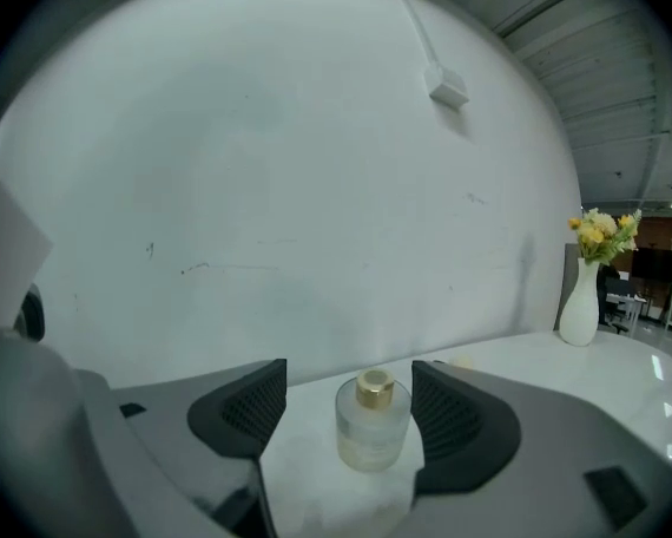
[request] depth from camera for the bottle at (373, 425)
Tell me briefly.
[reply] Somewhere near 10.4 cm.
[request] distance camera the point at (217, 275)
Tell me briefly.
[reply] The depth is 22.2 cm.
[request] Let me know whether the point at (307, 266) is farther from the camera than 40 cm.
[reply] no
